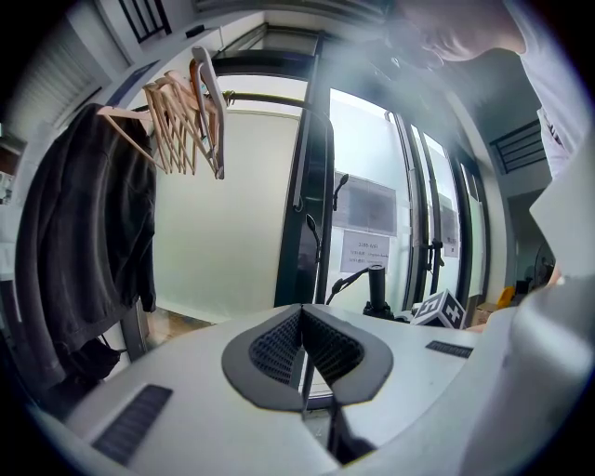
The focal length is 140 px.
The point at (179, 222) has a depth from the camera of 56.6cm.
Measured point to point, the point at (342, 161) and the point at (199, 284) are 97.0cm apart.
From where the picture was taken, the point at (199, 284) is about 56.0cm away.
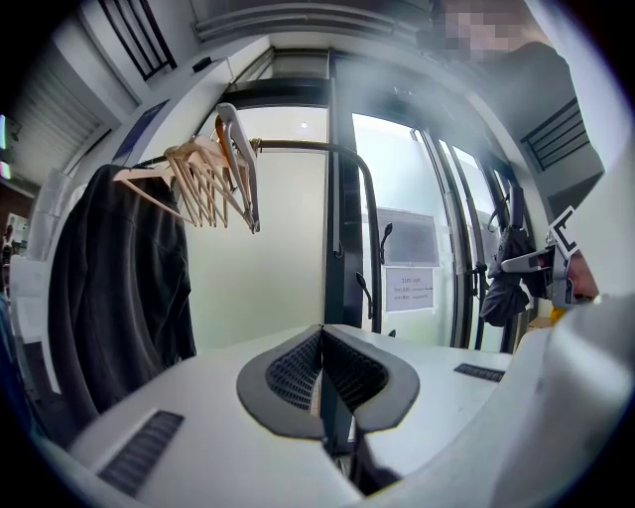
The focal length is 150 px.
The point at (245, 357) has a depth from the camera of 6.4cm.
Measured point to point, the point at (200, 340) and the point at (343, 370) are 84.8cm apart.
From where the picture was taken, the point at (313, 191) is about 73.3cm away.
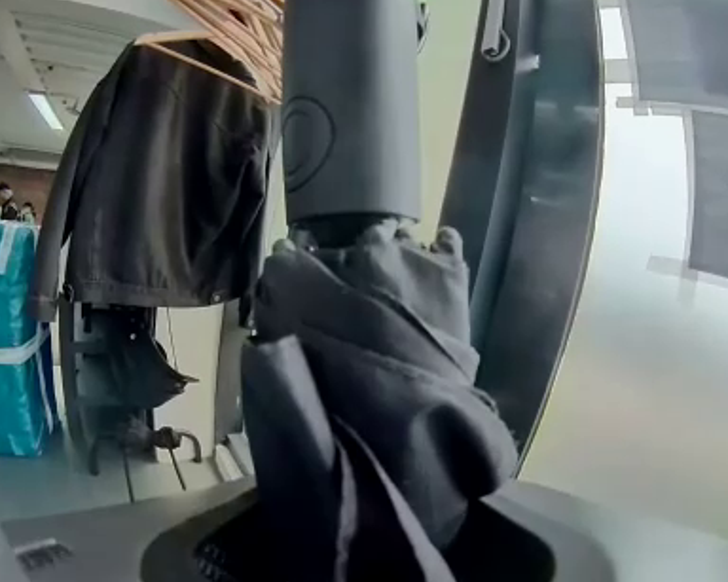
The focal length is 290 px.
The point at (575, 93) has a depth from the camera of 29.9cm.
Measured point to point, the point at (163, 122) and the point at (474, 270) are 72.1cm apart.
From where the picture was taken, the point at (560, 397) is about 28.8cm away.
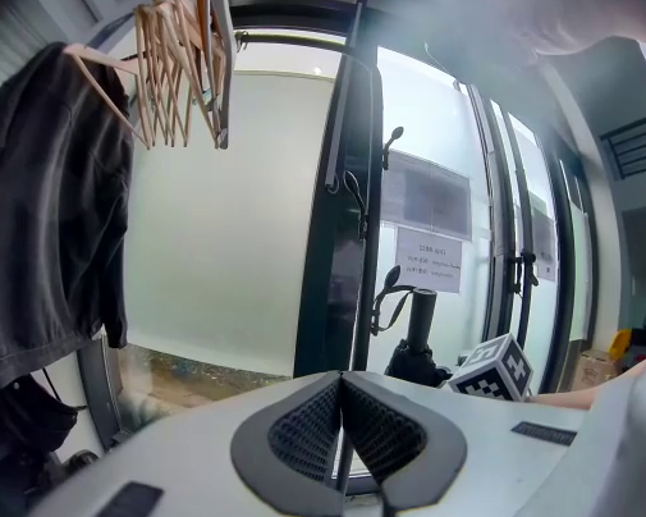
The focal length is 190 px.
The point at (380, 362) has a depth from the camera of 58.5cm.
Measured point to point, the point at (216, 328) and the point at (330, 184) are 55.9cm apart.
From where the picture was taken, the point at (330, 184) is about 53.7cm away.
